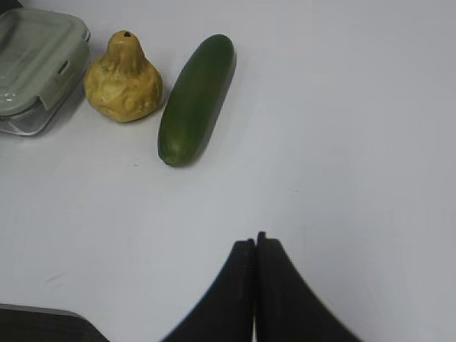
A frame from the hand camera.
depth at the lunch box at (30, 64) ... 40.2 centimeters
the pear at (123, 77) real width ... 7.1 centimeters
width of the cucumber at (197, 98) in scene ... 5.3 centimeters
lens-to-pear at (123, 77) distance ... 39.8 centimeters
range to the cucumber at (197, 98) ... 41.1 centimeters
